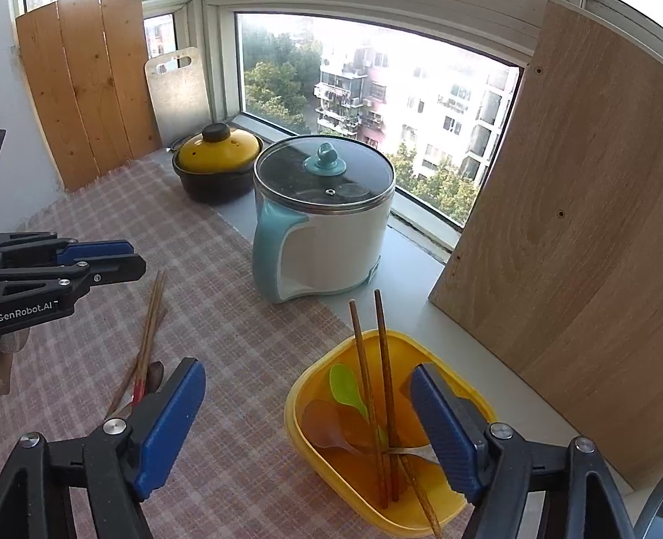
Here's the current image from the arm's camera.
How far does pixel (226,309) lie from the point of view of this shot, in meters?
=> 0.398 m
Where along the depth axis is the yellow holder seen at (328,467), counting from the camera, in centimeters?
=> 16.6 cm
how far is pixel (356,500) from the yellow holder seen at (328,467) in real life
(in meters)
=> 0.028 m
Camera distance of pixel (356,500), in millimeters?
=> 154 mm
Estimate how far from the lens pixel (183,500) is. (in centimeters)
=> 23.8 cm
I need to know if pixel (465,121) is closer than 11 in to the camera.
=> No
